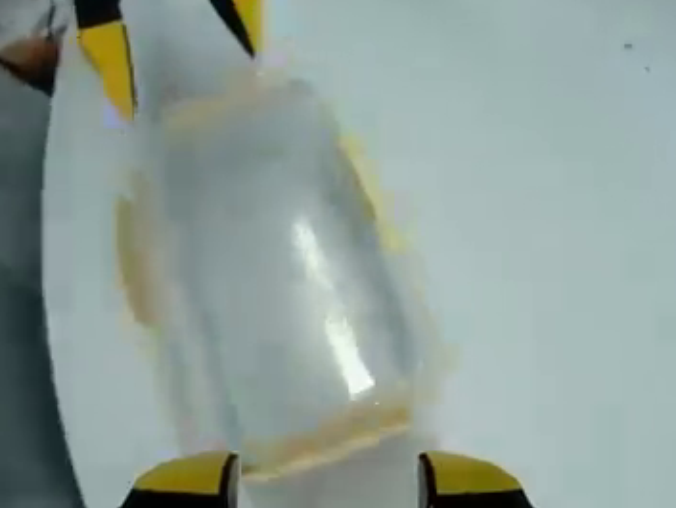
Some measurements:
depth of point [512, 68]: 0.296 m
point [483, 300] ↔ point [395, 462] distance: 0.102 m
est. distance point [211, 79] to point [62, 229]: 0.174 m
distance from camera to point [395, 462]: 0.189 m
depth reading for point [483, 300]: 0.220 m
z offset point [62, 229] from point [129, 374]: 0.044 m
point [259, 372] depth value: 0.213 m
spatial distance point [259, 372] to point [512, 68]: 0.307 m
